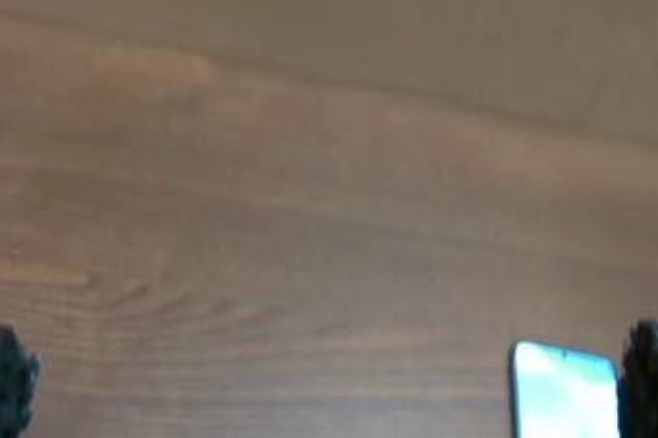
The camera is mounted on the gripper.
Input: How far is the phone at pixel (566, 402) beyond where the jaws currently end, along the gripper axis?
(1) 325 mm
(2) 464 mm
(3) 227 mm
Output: (3)
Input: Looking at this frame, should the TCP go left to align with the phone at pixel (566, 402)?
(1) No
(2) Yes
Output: (1)
